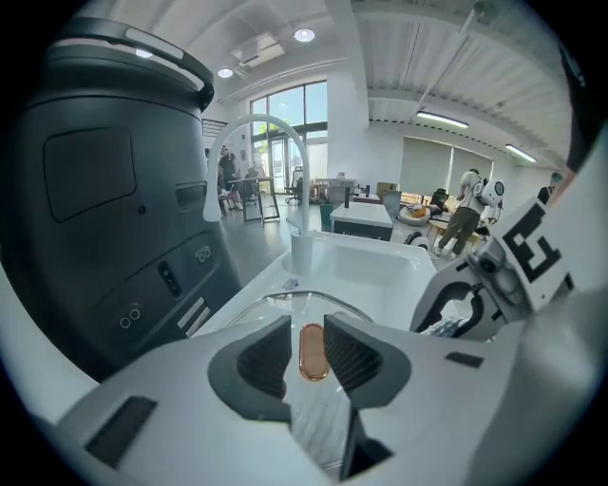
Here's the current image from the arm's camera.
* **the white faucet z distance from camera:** 19.3 centimetres
